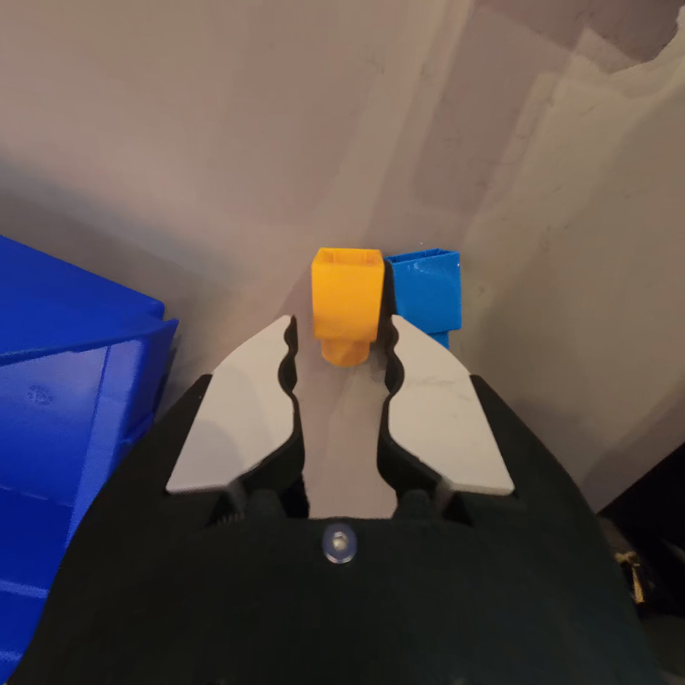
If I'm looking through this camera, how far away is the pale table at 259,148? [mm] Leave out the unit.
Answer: 140
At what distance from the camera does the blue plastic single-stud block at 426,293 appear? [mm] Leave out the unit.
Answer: 136
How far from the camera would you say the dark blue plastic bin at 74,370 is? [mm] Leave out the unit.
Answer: 178
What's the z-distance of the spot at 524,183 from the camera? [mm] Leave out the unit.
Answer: 148
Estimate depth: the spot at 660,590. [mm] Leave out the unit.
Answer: 337
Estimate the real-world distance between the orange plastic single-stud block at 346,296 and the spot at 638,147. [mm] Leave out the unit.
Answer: 165
